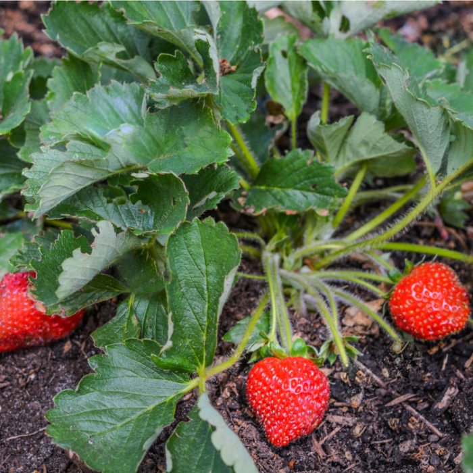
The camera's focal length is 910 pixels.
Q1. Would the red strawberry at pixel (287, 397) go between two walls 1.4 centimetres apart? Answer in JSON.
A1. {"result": false}

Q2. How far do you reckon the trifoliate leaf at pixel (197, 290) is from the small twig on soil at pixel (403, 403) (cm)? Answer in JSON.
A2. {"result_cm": 10.0}

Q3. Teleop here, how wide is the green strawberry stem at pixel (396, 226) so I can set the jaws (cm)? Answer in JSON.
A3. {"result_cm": 0.4}

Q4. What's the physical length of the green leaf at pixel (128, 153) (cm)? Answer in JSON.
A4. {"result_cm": 7.5}

